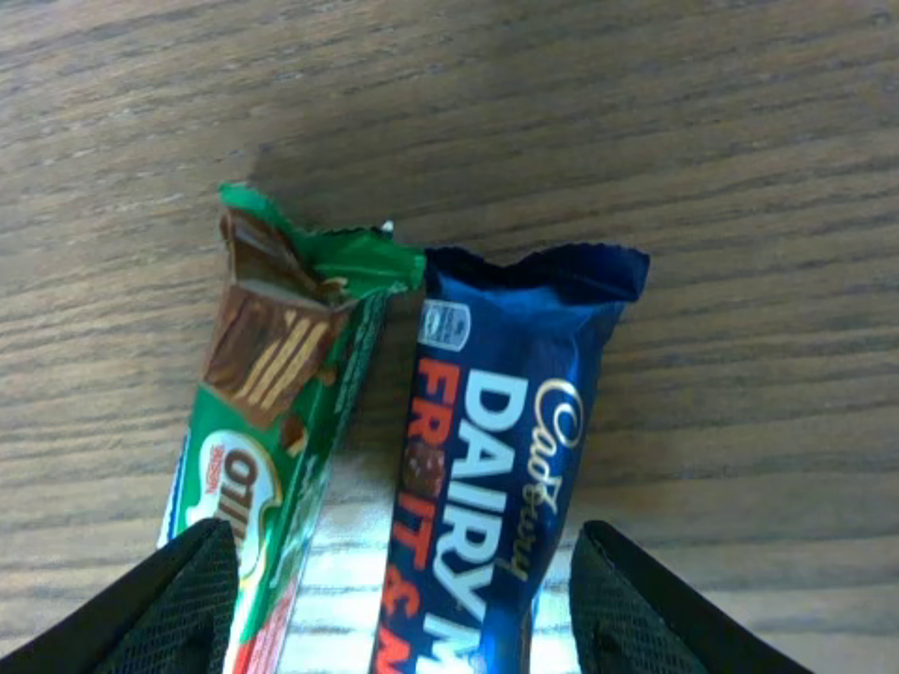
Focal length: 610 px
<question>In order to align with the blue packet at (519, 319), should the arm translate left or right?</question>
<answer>Right.</answer>
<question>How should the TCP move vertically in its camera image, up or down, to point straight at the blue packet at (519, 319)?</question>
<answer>Up.</answer>
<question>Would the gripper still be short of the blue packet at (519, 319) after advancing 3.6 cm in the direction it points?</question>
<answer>No.</answer>
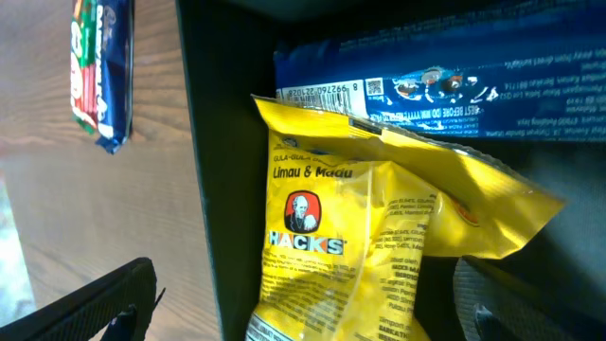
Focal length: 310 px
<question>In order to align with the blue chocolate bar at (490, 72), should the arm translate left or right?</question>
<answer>Right.</answer>
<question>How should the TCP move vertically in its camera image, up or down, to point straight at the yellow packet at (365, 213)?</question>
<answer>Up.</answer>
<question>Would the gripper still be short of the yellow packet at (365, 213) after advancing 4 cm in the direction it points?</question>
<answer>No.</answer>
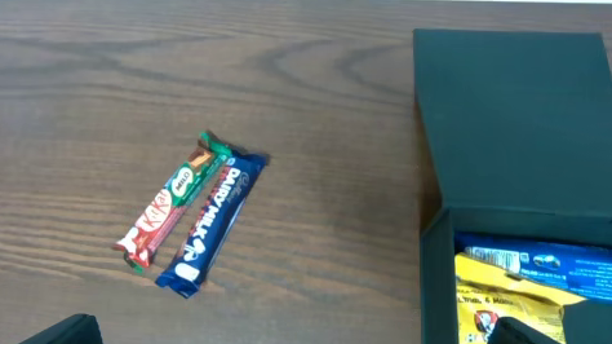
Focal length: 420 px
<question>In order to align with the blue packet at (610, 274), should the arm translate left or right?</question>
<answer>Right.</answer>
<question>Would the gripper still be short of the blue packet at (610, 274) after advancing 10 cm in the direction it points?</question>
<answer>Yes.</answer>
